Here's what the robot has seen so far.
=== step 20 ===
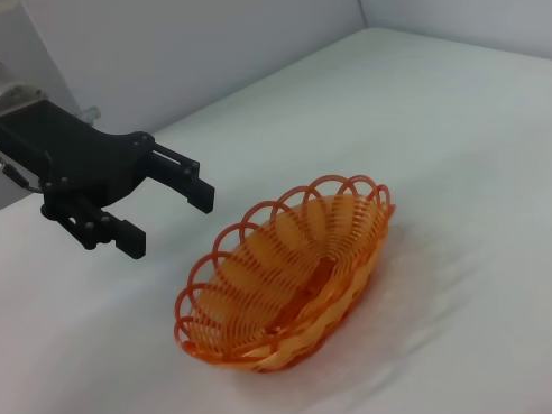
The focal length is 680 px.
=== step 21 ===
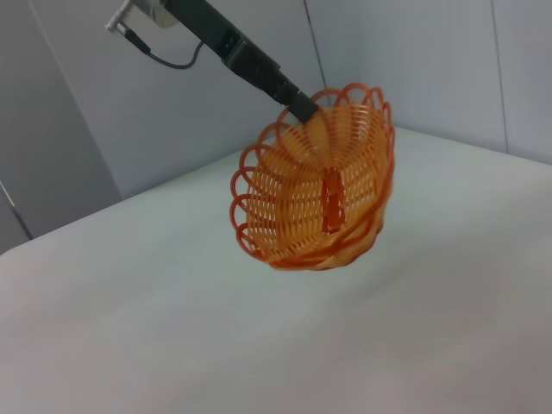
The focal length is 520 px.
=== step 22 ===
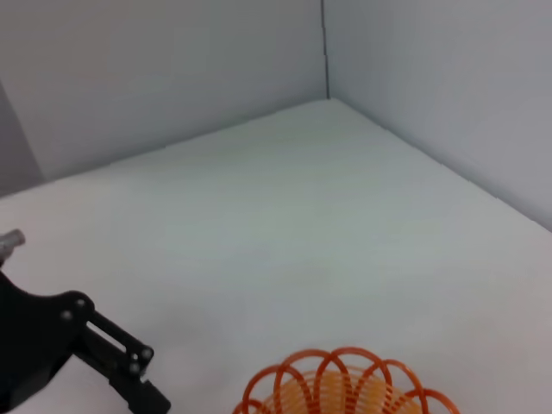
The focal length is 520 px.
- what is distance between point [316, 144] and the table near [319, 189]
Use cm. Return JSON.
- {"value_cm": 10.1}
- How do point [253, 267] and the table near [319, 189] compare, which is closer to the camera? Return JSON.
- {"value": "point [253, 267]"}
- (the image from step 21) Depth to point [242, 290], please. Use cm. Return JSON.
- {"value_cm": 50.5}
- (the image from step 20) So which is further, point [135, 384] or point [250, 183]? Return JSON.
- {"value": "point [250, 183]"}
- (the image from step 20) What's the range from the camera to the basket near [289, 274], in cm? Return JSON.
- {"value_cm": 46.9}
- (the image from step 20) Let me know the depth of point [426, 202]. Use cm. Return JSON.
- {"value_cm": 50.8}
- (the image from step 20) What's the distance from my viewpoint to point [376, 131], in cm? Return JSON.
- {"value_cm": 64.3}
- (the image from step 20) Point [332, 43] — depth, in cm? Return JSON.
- {"value_cm": 92.3}
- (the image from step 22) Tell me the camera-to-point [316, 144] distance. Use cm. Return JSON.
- {"value_cm": 62.4}
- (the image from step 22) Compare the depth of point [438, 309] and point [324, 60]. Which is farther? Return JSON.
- {"value": "point [324, 60]"}
